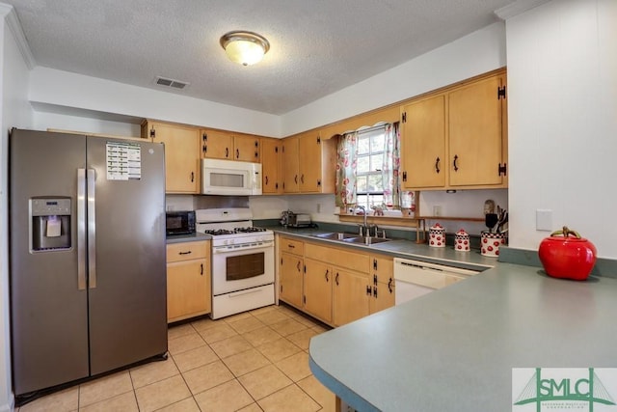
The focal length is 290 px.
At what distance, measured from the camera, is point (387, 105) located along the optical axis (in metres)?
2.68

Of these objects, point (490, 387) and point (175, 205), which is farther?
point (175, 205)

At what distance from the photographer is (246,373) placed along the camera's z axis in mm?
2191

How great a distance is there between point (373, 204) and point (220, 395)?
2.27 meters

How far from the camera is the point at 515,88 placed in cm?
182

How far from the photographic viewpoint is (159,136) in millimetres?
3113

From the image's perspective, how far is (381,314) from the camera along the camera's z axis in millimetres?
1040

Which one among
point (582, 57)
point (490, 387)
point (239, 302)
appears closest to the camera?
point (490, 387)

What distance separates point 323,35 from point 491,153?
146cm

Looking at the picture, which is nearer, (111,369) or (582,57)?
(582,57)

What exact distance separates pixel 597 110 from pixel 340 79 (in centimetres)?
198

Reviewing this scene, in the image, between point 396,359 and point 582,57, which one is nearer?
point 396,359

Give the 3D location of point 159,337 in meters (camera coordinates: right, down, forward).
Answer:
(-1.23, 1.08, 2.37)

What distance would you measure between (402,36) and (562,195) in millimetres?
1495

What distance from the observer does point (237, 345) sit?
103 inches

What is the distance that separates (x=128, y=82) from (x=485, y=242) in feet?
11.6

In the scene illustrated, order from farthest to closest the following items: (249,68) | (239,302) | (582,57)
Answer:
(239,302) → (249,68) → (582,57)

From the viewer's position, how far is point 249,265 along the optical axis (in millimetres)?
3342

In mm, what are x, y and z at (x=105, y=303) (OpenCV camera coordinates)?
(-1507, 723, 2135)

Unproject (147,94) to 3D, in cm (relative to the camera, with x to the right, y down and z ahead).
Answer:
(-171, -119, 306)

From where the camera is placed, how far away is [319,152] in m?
3.46

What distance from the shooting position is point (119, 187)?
86.2 inches

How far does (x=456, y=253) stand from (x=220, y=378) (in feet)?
6.49
